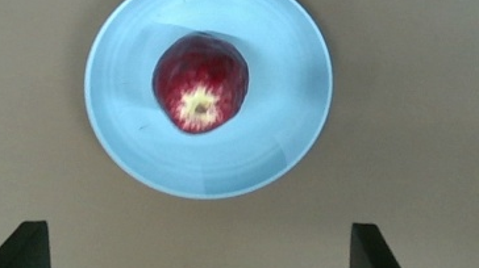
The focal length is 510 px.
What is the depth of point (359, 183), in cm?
48.4
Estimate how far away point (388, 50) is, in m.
0.441
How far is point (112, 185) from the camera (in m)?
0.460
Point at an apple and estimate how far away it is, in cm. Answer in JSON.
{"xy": [201, 80], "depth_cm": 33.9}
